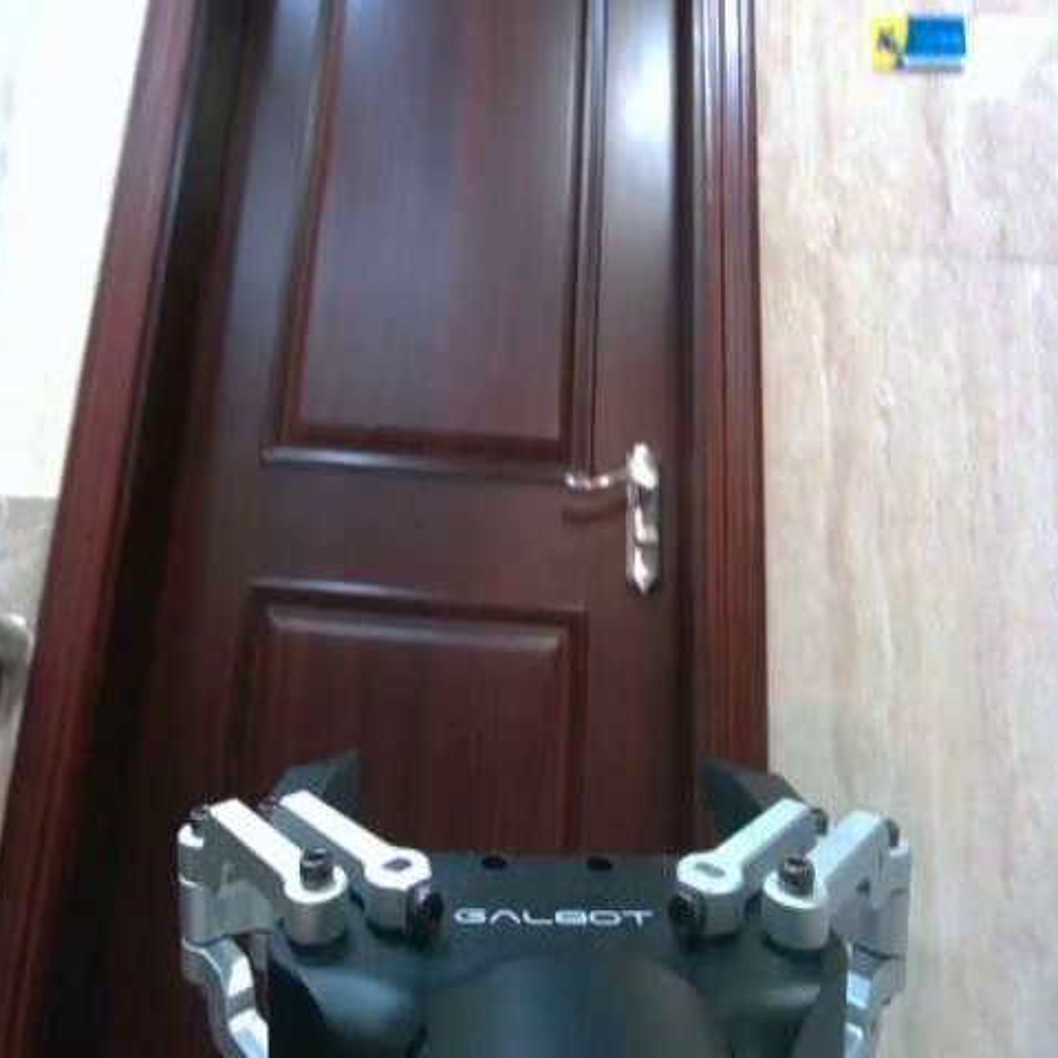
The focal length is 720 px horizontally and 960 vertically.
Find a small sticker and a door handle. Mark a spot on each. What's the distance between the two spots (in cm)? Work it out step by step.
Small sticker: pixel (933, 49), depth: about 92.7 cm
Door handle: pixel (640, 474), depth: about 92.5 cm
Difference in the image plane: about 56.8 cm
Depth difference = 92.7 - 92.5 = 0.2 cm
Distance = sqrt(difference in the image plane^2 + depth difference^2) = sqrt(56.8^2 + 0.2^2) = 56.8 cm
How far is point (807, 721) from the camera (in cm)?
76.9
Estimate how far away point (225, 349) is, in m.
0.996
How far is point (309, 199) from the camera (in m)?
1.045
